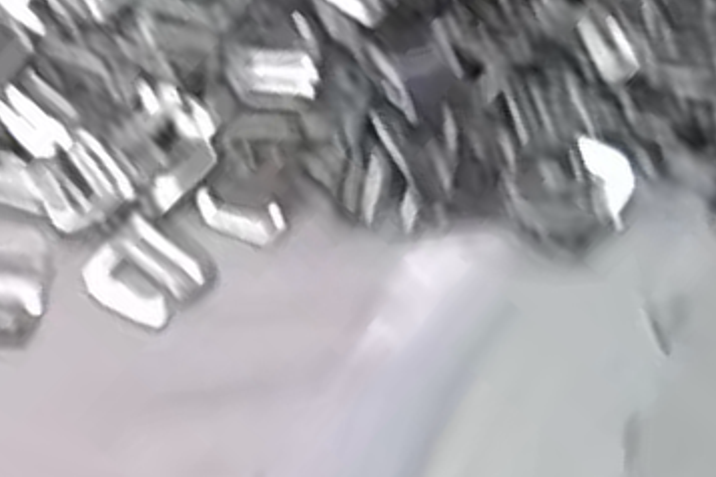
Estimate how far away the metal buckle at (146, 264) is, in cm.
56.9
